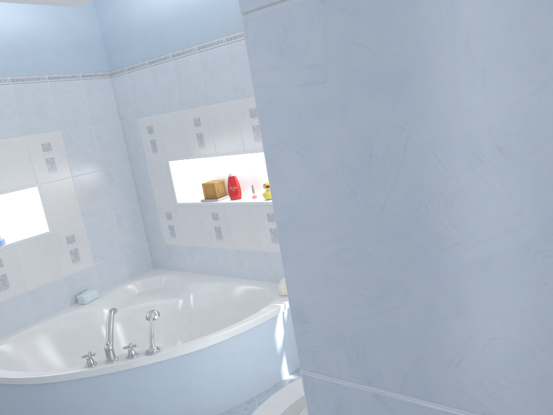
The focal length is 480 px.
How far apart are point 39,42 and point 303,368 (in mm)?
3472

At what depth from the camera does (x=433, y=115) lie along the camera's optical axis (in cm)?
33

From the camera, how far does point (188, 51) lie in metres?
3.13

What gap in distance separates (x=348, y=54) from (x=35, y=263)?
3.36m

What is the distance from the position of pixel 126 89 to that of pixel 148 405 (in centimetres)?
226

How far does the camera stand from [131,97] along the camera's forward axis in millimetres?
3597

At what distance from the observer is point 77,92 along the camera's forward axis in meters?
3.47

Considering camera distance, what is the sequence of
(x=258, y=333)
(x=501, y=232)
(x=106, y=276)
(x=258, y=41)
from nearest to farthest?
1. (x=501, y=232)
2. (x=258, y=41)
3. (x=258, y=333)
4. (x=106, y=276)

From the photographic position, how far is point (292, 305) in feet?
1.49

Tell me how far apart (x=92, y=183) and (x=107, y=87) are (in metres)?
0.75

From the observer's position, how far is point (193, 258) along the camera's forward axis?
3658 mm

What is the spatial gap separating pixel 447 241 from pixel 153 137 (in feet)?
11.2

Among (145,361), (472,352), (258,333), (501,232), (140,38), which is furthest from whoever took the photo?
(140,38)

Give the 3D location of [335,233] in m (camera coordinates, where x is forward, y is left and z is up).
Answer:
(0.40, -0.05, -0.02)

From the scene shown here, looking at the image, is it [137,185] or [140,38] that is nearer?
[140,38]

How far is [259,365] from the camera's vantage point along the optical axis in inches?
108

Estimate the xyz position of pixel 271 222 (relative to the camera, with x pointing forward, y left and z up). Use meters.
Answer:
(3.09, 0.03, -0.10)

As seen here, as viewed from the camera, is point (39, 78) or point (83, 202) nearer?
point (39, 78)

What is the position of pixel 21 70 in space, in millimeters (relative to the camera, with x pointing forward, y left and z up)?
(3160, 1680, 903)

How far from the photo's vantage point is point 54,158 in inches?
131

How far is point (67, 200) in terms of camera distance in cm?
340

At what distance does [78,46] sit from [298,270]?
3.58 metres
